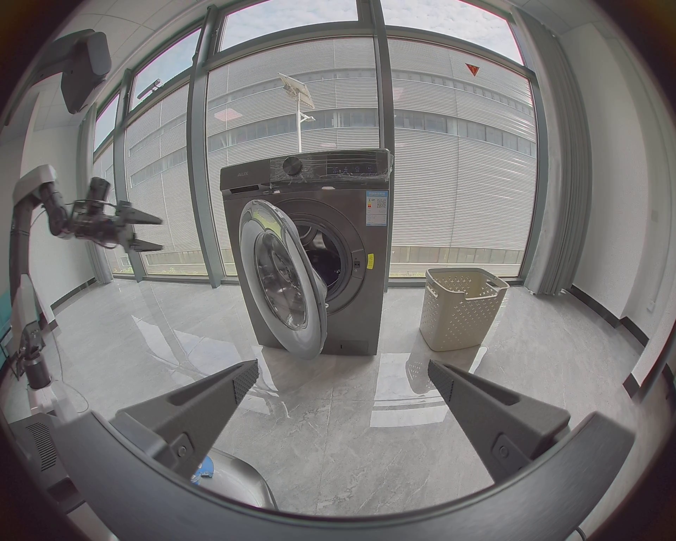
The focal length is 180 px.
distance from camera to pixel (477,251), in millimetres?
1292 millimetres

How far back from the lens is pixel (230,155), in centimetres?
116.8 centimetres

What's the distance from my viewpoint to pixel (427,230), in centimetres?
126.7 centimetres

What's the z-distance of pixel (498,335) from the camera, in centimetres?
81.6 centimetres

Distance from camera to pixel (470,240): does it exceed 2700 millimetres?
Nope

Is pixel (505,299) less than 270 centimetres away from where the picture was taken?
Yep

